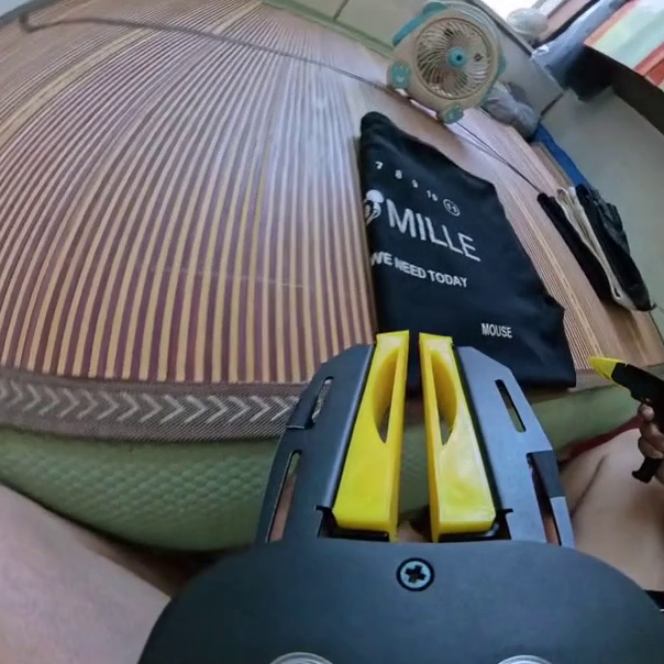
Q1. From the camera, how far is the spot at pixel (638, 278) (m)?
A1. 0.572 m.

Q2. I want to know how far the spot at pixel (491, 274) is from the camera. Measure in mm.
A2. 426 mm.

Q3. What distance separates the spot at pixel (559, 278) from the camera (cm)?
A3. 58.8 cm.

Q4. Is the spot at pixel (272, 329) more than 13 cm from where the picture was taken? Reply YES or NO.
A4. YES.

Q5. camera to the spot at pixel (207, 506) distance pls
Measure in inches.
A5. 8.1 in.

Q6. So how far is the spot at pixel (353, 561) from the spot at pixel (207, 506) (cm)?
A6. 20.4 cm.

